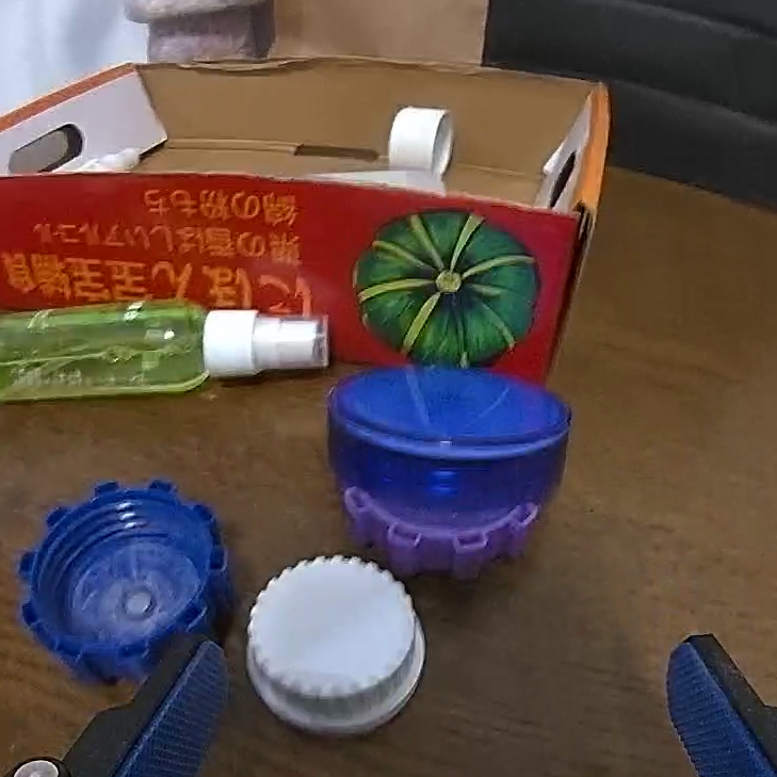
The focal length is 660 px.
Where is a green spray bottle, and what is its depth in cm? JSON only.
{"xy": [117, 368], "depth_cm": 19.5}
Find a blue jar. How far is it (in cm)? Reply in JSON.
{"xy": [448, 474], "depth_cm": 15.0}
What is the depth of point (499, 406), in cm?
17.5
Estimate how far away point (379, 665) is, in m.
0.13
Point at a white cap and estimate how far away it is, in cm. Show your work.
Position in the image: (336, 645)
Opposite edges: (246, 645), (425, 645)
Size in pixels = 425 - 246 = 179 px
Real size: about 3.9 cm
Distance from the camera = focal length * real size / size in pixels = 660 * 3.9 / 179 = 14.4 cm
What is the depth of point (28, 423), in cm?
19.9
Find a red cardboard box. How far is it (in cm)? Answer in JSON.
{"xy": [203, 251], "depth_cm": 20.7}
